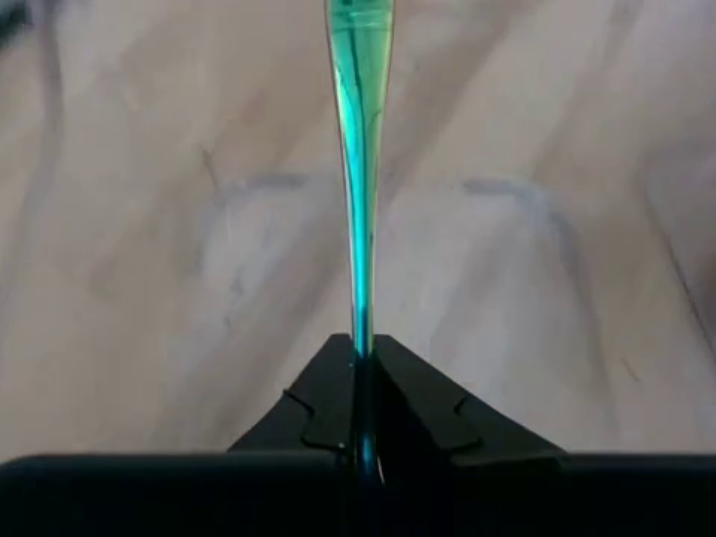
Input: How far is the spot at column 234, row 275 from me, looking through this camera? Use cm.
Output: roughly 16.8 cm
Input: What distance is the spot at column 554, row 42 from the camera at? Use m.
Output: roughly 0.233 m
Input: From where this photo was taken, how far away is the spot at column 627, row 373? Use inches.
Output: roughly 6.7 in
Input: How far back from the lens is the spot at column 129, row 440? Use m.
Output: roughly 0.141 m
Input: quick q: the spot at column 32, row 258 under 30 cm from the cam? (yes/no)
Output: yes
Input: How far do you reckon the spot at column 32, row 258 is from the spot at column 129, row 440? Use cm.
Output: roughly 7.5 cm
